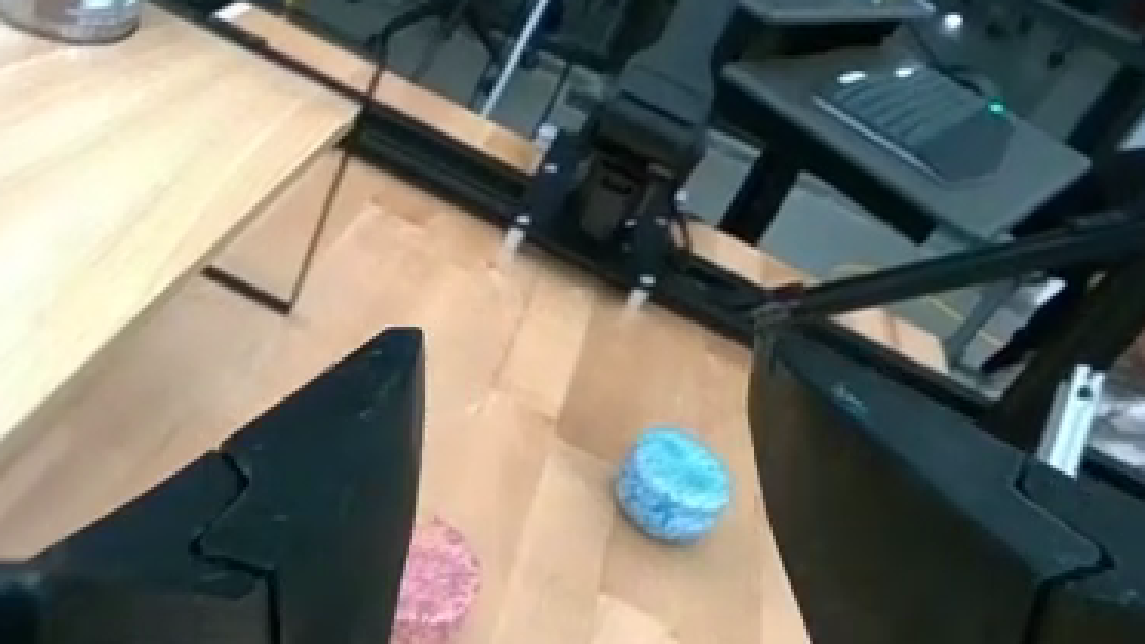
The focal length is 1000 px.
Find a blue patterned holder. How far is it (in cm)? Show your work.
Location: (672, 485)
Edge pixels: (630, 458), (719, 518)
Apparent size = sqrt((719 - 630)**2 + (518 - 458)**2) = 107 px
Physical size ~ 5.9 cm
Depth = focal length * physical size / apparent size = 1000 * 5.9 / 107 = 55.1 cm
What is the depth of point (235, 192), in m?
0.440
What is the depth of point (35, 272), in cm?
35.1
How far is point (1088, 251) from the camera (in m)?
0.696
